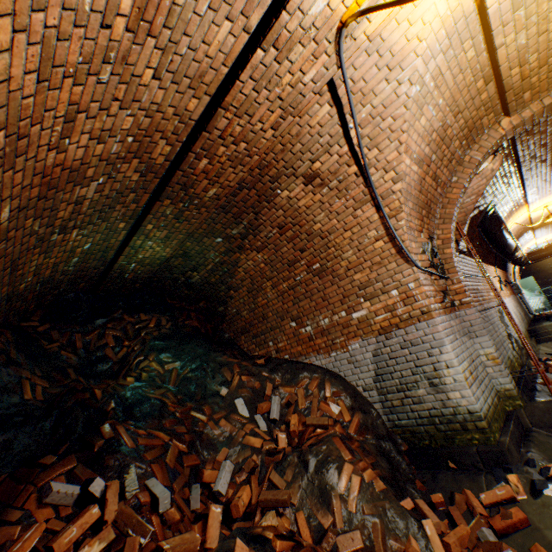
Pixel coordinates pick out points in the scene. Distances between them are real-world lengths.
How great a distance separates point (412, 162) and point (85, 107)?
11.8ft

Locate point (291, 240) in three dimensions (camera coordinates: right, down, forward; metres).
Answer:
(0.27, -0.61, 4.71)

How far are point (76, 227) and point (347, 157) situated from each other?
11.6ft

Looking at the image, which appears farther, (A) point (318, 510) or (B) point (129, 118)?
(A) point (318, 510)

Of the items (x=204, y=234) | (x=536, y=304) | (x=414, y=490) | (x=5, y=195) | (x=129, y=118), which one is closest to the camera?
(x=5, y=195)

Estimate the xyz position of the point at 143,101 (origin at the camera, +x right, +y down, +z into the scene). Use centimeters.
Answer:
(-113, -149, 235)

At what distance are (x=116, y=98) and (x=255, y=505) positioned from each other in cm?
412

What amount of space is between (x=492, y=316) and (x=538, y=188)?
3977 mm

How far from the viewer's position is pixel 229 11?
2068 millimetres

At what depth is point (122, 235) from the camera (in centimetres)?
433

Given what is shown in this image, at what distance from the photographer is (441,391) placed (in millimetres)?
3660

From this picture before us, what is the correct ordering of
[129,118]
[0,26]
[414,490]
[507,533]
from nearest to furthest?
[0,26] → [129,118] → [507,533] → [414,490]

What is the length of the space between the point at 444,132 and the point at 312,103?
6.79 feet

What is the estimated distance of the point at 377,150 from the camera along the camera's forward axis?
3.47 m

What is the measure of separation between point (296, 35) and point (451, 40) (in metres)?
1.73

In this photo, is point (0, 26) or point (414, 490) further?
point (414, 490)

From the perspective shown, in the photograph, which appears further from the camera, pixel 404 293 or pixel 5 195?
pixel 404 293

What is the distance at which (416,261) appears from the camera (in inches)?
156

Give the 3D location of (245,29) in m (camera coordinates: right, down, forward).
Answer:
(-0.25, -2.01, 2.25)

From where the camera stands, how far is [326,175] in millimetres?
3824

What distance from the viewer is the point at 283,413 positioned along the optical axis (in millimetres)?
4281

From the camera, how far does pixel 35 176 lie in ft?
6.98

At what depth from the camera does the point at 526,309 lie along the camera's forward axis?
45.7 feet
